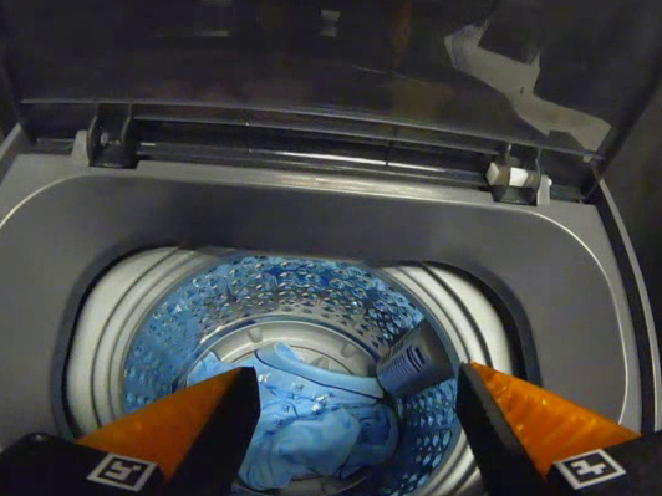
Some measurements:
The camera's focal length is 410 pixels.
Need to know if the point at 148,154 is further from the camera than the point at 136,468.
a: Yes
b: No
a
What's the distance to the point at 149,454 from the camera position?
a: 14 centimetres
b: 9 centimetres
b
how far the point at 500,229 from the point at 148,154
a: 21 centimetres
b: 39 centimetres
a
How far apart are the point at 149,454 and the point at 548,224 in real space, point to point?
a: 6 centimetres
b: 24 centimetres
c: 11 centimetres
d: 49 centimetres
b
